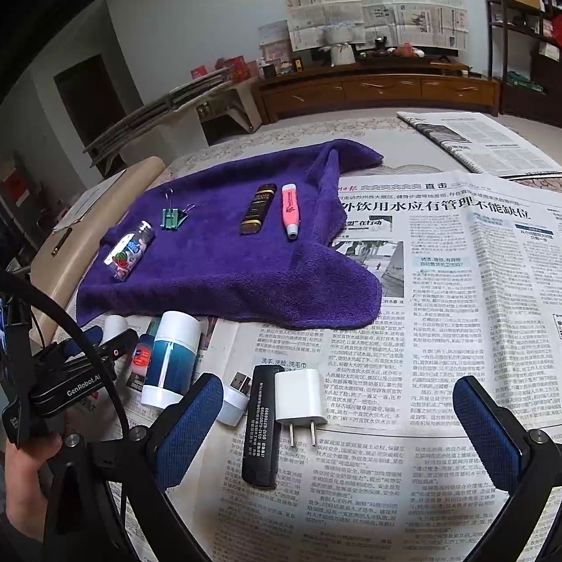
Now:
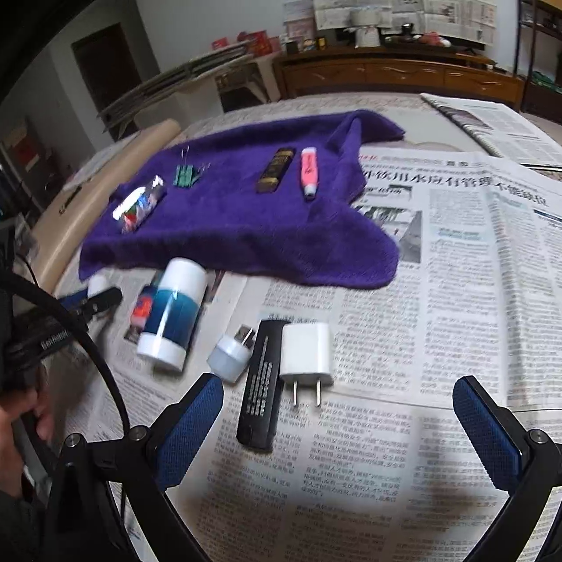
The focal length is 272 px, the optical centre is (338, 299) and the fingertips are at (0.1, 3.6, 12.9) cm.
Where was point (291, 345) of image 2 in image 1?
[284, 392]
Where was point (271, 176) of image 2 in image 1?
[253, 218]
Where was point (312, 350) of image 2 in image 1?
[304, 395]
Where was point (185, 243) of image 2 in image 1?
[176, 293]
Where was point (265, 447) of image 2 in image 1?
[269, 484]
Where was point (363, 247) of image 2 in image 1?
[346, 288]
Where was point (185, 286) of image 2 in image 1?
[180, 336]
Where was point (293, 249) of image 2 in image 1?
[279, 296]
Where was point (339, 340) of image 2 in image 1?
[330, 381]
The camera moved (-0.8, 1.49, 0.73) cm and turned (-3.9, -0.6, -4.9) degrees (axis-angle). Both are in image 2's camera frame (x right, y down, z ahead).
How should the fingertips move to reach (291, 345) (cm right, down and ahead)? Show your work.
Same point in image 1: (284, 392)
Lens distortion: too large to triangulate
Depth by eye ≈ 14.0 cm
Right of the camera = (x - centre x) × depth / focal length = (291 - 338) × 14.0 / 272 = -2.4 cm
Down from the camera = (y - centre y) × depth / focal length = (345 - 299) × 14.0 / 272 = 2.4 cm
Offset = (right, down, depth) - fingertips = (-2.4, 2.4, 14.0) - (0.1, 3.6, 12.9) = (-2.5, -1.2, 1.1) cm
Would closing now pinch that exact spot? maybe
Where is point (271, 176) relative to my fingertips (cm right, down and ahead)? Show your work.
Same point in image 1: (253, 218)
Lens distortion: too large to triangulate
Depth by eye ≈ 24.7 cm
Right of the camera ≈ -6.7 cm
Down from the camera ≈ -12.3 cm
Offset = (right, down, depth) - fingertips = (-6.7, -12.3, 24.7) - (0.1, 3.6, 12.9) = (-6.8, -15.9, 11.8) cm
Would closing now pinch that exact spot? no
